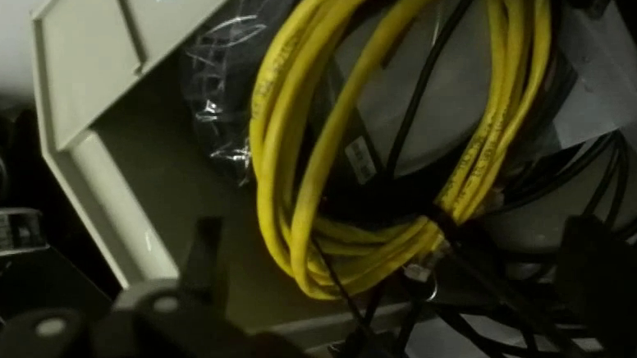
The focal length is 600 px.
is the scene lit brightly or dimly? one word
dimly
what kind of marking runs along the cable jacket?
small dark printed text
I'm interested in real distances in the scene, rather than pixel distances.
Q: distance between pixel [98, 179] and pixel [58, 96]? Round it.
about 4 cm
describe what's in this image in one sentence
A coiled yellow cable lies over a pale open bin, with black cables and clear plastic packaging around it and dark gripper parts along the bottom edge.
